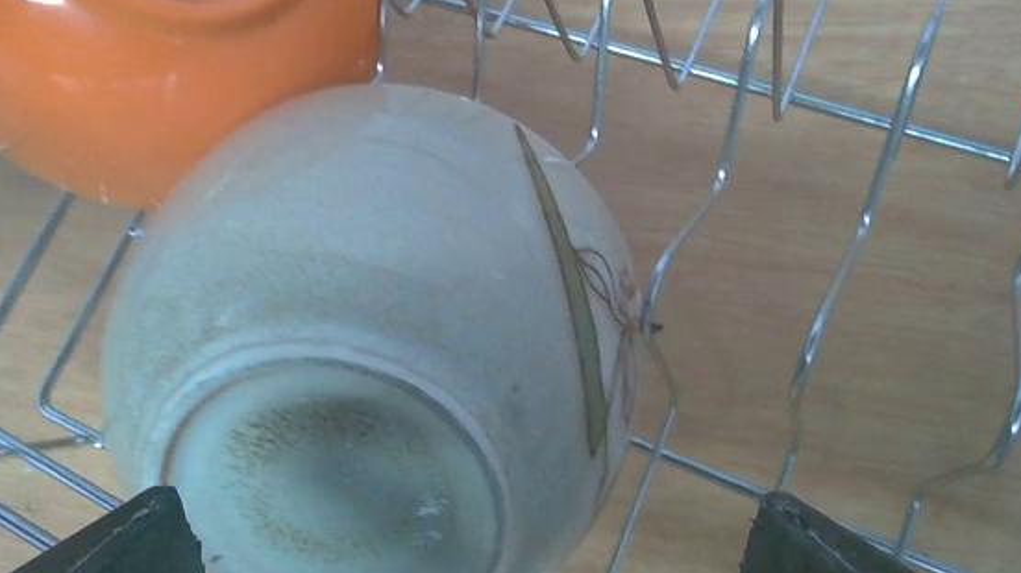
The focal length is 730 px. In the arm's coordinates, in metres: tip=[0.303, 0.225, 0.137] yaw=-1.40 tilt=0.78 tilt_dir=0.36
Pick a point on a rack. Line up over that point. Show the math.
Rack: at (761, 76)
Where the gripper would land: (493, 528)
Gap right in the image ≈ 0.074 m
Gap up in the image ≈ 0.141 m
Image right, in the arm's axes = (cos(yaw), sin(yaw)) = (cos(-1.40), sin(-1.40)) = (0.170, -0.985)
Image up, in the arm's axes = (-sin(yaw), cos(yaw)) = (0.985, 0.170)
Move = gap right × image right + gap up × image up = 0.074 × (0.170, -0.985) + 0.141 × (0.985, 0.170) = (0.151, -0.049) m
New position = tip + move = (0.303, 0.225) + (0.151, -0.049) = (0.454, 0.176) m
Distance to move = √(0.151² + (-0.049)²) = 0.159 m
Lined up to begin with (within 0.02 m)? 0.159 ≥ 0.02, so no
